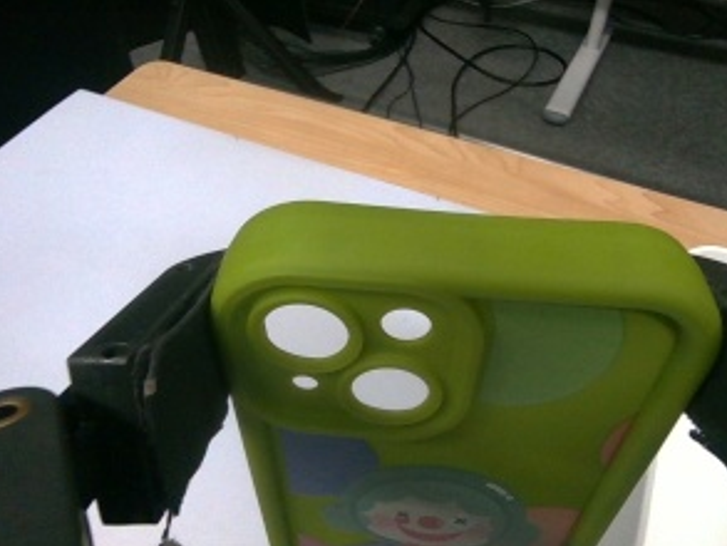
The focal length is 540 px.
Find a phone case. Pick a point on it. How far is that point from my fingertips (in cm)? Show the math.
Where the fingertips would meet: pixel (436, 283), depth ≈ 11.2 cm
Phone case: pixel (470, 353), depth ≈ 7.6 cm
Forward = object depth − fingertip depth = 7.6 − 11.2 = -3.6 cm
Right of the fingertips ≈ 0.2 cm
Down from the fingertips ≈ 0.8 cm
Total distance = √(forward² + right² + down²) = √((-3.6)² + 0.2² + 0.8²) = 3.7 cm
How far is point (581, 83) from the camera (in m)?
1.514
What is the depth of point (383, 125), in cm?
53.1
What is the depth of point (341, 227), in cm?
7.5
